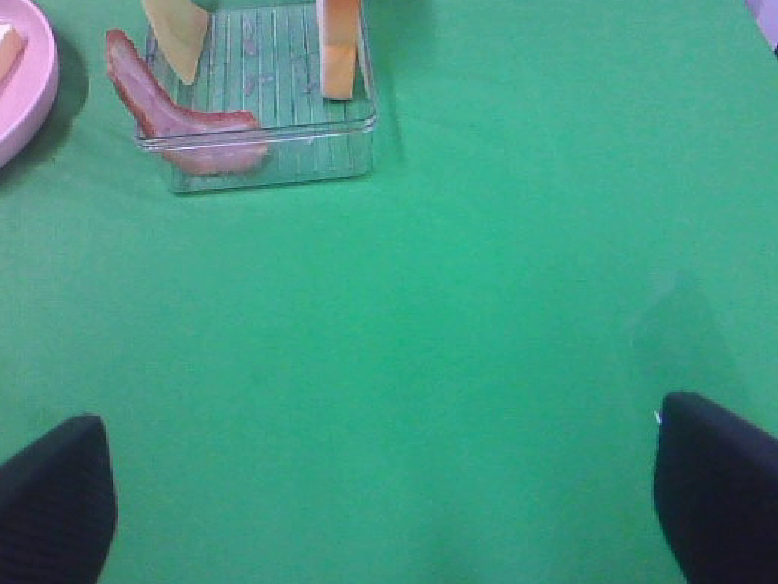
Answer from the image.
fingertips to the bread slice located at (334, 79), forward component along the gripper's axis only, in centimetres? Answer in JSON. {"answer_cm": 37.3}
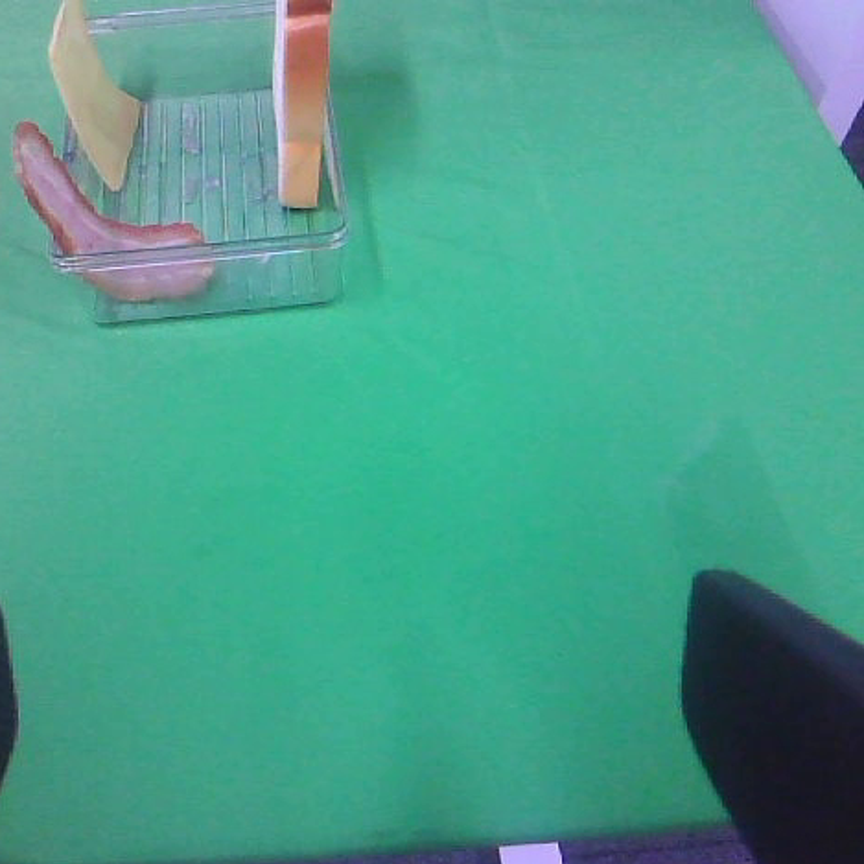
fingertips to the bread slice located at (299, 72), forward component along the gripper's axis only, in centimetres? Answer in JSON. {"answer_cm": 34.4}
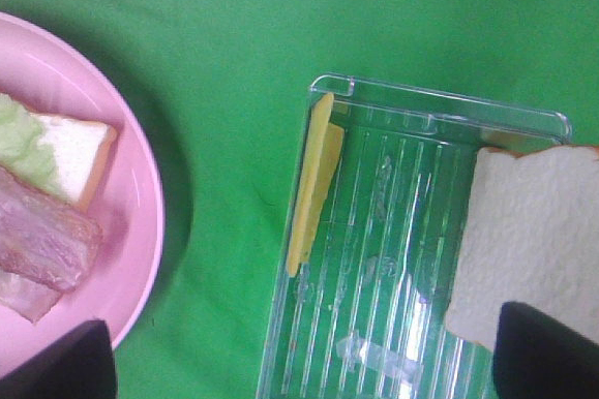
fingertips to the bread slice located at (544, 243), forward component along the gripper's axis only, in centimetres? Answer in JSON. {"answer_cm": 10.4}
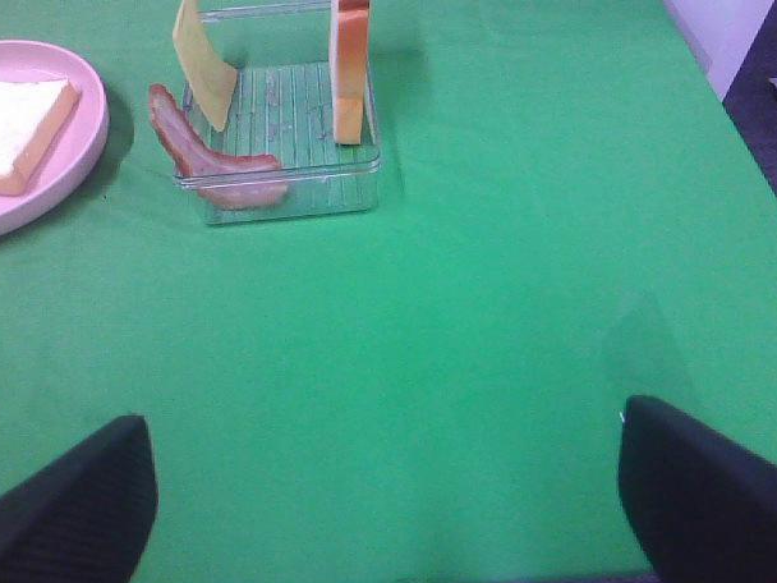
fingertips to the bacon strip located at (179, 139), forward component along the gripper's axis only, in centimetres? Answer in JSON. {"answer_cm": 31.4}
